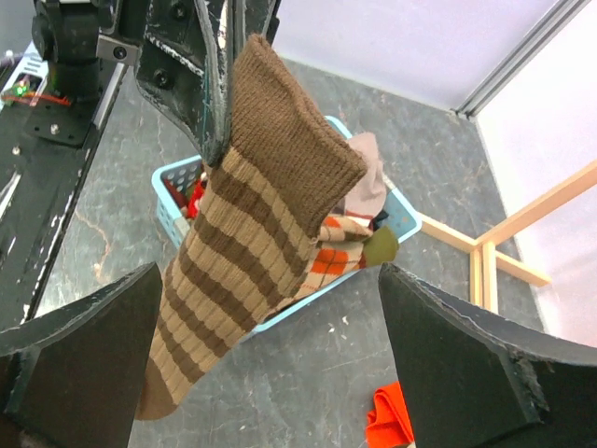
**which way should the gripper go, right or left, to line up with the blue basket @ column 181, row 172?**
left

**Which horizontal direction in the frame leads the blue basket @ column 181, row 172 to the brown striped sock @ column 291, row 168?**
right

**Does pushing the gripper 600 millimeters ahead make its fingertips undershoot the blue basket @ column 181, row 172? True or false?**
false

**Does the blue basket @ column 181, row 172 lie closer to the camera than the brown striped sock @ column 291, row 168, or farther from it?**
farther

